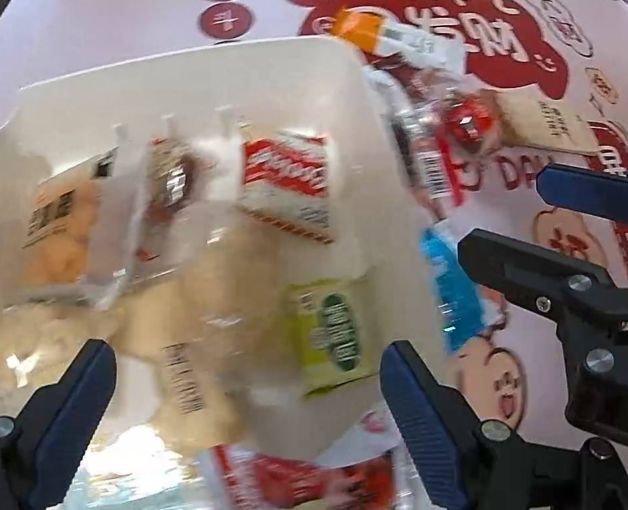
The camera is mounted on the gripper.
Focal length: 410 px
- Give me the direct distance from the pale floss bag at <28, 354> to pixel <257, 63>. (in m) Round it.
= 0.21
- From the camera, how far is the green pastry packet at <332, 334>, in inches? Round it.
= 9
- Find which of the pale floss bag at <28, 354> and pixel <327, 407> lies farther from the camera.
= pixel <327, 407>
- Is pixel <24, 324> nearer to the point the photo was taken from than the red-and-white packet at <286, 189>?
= yes
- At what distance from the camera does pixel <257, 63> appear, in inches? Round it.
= 9
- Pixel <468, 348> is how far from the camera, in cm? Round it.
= 25
